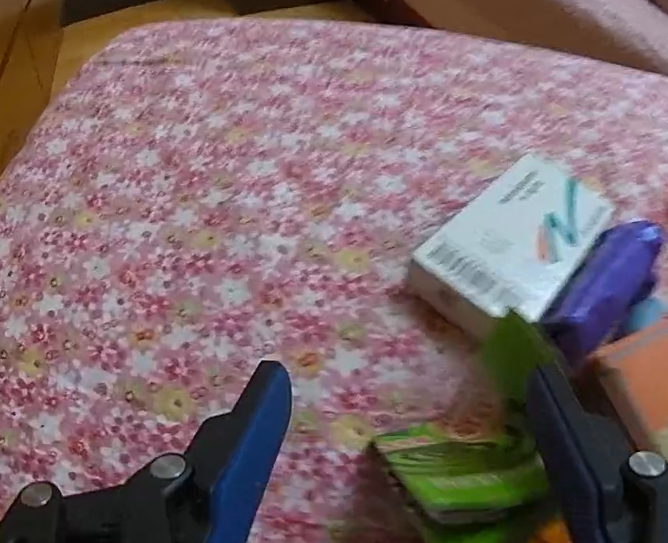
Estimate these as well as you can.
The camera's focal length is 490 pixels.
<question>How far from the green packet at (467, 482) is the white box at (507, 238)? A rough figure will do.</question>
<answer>about 4 inches</answer>
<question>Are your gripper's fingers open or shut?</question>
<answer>Open</answer>
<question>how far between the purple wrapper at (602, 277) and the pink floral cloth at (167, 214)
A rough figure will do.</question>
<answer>about 7 inches</answer>
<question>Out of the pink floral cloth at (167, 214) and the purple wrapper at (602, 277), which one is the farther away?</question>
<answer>the pink floral cloth</answer>
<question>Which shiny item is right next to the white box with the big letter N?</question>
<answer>The purple one</answer>
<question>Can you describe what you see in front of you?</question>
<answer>My two dark gripper fingers reach in over a surface covered in pink floral fabric. On the right there is a cluster of small items, including a white box, a shiny purple item, a green packet and part of an orange box. The left side of the fabric is clear, and some brown wood shows at the top left corner.</answer>
